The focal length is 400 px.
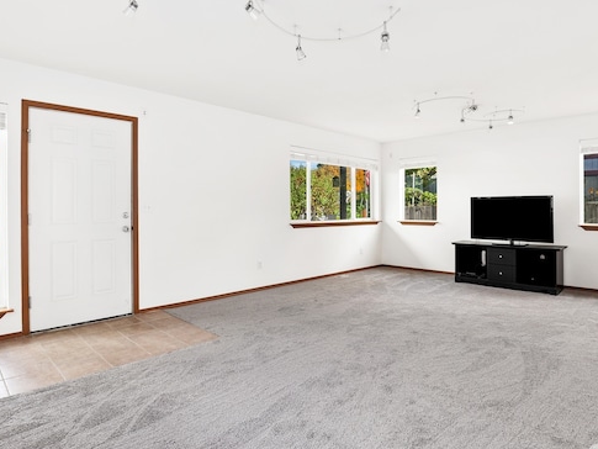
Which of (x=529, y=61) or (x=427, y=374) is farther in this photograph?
(x=529, y=61)

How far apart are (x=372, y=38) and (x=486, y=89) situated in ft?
6.47

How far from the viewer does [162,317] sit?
414 cm

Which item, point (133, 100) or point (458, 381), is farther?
point (133, 100)

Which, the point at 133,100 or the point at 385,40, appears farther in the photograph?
the point at 133,100

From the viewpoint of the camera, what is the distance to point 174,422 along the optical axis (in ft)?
7.04

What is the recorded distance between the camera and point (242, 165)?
5.31 m

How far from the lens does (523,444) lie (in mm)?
1996

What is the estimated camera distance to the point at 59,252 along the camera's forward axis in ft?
12.2

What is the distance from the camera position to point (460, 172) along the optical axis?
6731mm

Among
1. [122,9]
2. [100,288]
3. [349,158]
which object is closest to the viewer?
[122,9]

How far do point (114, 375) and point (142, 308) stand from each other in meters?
1.66

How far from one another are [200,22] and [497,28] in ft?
7.05

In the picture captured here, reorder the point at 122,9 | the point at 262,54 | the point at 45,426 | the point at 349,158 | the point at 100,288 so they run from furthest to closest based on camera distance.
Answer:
the point at 349,158 > the point at 100,288 > the point at 262,54 > the point at 122,9 > the point at 45,426

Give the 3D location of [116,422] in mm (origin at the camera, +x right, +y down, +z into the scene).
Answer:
(-983, 1061, 2129)

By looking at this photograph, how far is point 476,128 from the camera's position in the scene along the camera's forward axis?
21.0ft

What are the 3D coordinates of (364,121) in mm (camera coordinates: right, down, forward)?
(963, -1533, 5858)

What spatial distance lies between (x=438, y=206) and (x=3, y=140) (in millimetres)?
6251

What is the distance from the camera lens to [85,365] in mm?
2879

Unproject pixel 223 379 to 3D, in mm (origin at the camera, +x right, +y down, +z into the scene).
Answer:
(-507, 1032, 2668)

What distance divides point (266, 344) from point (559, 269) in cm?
453

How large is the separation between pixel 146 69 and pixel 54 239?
6.03ft

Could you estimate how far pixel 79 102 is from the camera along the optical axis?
379 cm
